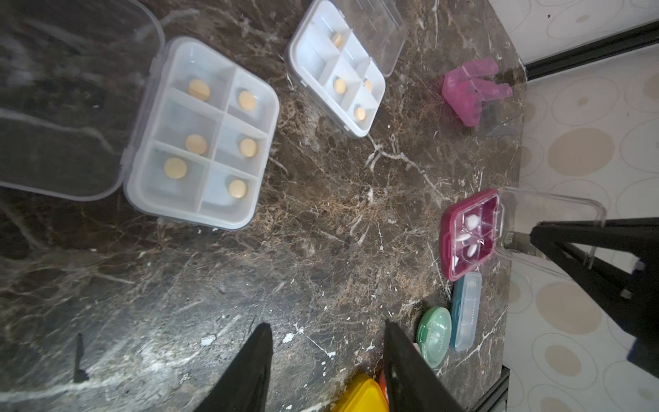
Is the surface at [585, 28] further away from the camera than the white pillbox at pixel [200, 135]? Yes
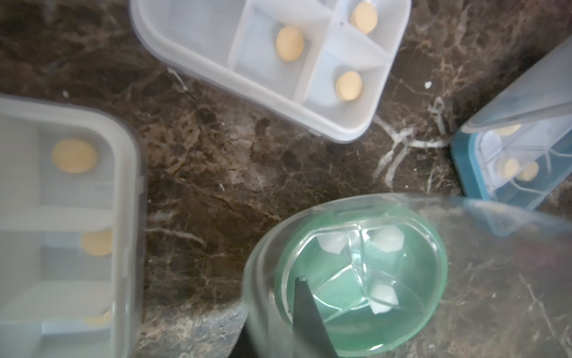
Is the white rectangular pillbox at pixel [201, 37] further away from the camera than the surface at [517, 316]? No
